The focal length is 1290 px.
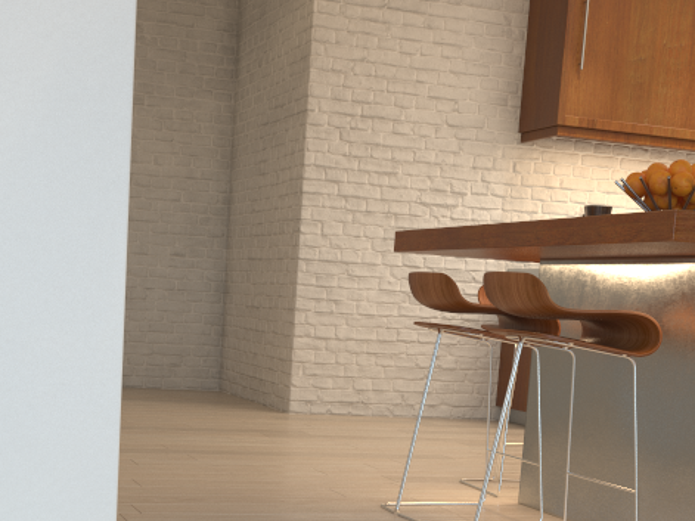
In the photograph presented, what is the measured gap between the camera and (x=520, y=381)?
7658mm

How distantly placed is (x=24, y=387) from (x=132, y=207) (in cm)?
605

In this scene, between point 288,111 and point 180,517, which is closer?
point 180,517

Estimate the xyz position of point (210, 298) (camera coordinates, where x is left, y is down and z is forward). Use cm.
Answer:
(94, 26, 889)

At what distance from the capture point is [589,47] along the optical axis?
25.1ft

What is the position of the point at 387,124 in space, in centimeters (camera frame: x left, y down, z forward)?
(-22, -75, 767)

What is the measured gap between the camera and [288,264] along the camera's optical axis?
764 cm

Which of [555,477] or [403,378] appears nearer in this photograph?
[555,477]

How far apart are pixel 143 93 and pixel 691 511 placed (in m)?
5.94

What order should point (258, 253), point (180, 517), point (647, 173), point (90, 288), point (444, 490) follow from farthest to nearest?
1. point (258, 253)
2. point (444, 490)
3. point (647, 173)
4. point (180, 517)
5. point (90, 288)

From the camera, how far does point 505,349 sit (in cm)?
787

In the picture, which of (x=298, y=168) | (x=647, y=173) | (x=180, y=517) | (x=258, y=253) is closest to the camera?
(x=180, y=517)

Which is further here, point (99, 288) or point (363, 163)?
point (363, 163)

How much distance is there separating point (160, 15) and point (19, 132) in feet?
20.4

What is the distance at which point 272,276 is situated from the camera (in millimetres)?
7924

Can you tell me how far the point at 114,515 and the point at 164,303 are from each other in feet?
19.8

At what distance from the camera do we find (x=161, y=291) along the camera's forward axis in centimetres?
877

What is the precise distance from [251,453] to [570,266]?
1762 mm

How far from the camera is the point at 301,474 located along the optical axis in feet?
15.9

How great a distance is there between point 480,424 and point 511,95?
6.37 ft

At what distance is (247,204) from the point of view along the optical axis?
854 cm

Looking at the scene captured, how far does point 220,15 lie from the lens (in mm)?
8939

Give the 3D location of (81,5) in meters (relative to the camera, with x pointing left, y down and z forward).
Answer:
(0.55, -0.52, 2.80)
